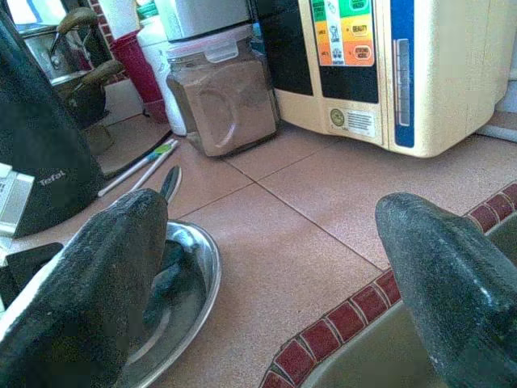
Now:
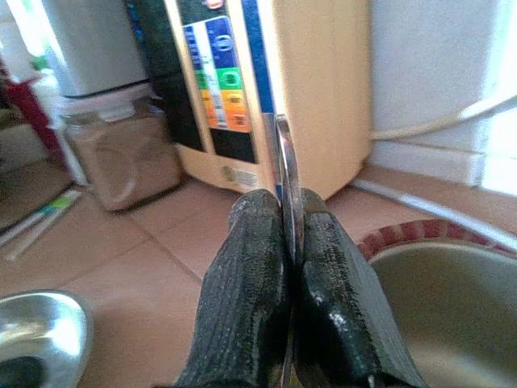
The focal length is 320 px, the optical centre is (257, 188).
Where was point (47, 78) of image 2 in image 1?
[151, 27]
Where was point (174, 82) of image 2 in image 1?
[285, 17]
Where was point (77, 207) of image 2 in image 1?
[176, 154]
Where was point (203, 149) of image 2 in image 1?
[310, 92]
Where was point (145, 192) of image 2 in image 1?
[244, 139]
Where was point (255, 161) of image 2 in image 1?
[374, 100]
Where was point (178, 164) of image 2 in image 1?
[275, 112]
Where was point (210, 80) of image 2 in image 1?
[330, 8]
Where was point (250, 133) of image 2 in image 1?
[372, 67]
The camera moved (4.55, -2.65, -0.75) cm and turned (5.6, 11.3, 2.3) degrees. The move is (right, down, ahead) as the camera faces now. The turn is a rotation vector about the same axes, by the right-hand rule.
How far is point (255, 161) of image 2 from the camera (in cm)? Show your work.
Same point in image 1: (374, 100)
Lens distortion: small
Corrected for the turn = (374, 100) rotated by (-5.6, -11.3, -2.3) degrees = (302, 133)
Shift in x = 302 - 255 = 47 px
Pixels from centre = 302 - 257 = 45 px
Depth = (focal length * move right - pixels from centre * move ahead) / shift = (320 * 4.55 - 45 * (-0.75)) / 47 = (1456 - (-33.75)) / 47 = 1489.75 / 47 = 31.7 cm
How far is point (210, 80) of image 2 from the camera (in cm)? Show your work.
Same point in image 1: (330, 8)
Lens distortion: small
Corrected for the turn = (330, 8) rotated by (-5.6, -11.3, -2.3) degrees = (258, 49)
Shift in x = 258 - 210 = 48 px
Pixels from centre = 258 - 257 = 1 px
Depth = (focal length * move right - pixels from centre * move ahead) / shift = (320 * 4.55 - 1 * (-0.75)) / 48 = (1456 - (-0.75)) / 48 = 1456.75 / 48 = 30.3 cm
